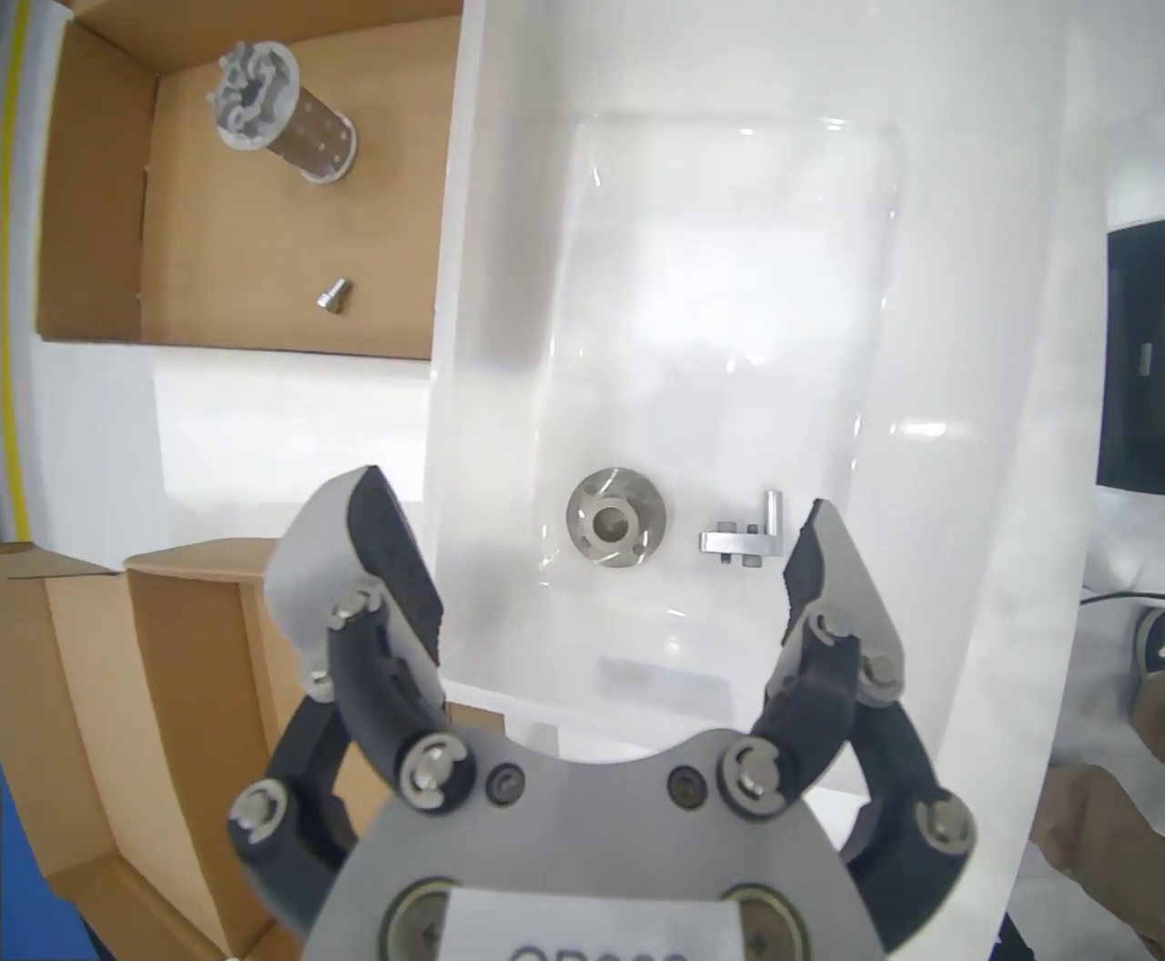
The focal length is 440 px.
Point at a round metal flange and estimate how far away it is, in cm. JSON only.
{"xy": [616, 515], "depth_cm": 23.8}
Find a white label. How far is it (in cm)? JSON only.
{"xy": [487, 925], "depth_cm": 4.7}
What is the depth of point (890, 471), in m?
0.218
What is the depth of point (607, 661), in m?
0.256
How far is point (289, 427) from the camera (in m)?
0.277
